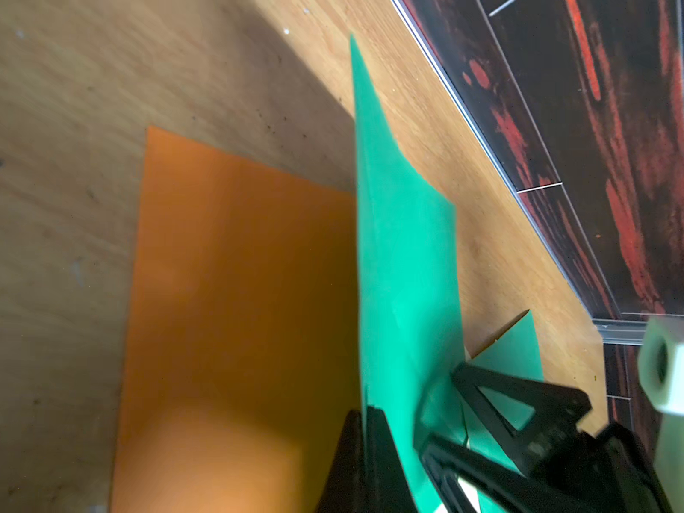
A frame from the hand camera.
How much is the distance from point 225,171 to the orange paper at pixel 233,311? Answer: 5.3 cm
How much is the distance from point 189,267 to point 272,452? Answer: 7.6 cm
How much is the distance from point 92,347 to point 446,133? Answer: 26.5 cm
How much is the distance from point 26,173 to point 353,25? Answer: 18.3 cm
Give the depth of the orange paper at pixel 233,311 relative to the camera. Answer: 11.5 cm
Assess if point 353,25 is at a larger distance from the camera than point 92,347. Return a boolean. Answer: True
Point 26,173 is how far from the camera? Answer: 8.5 cm
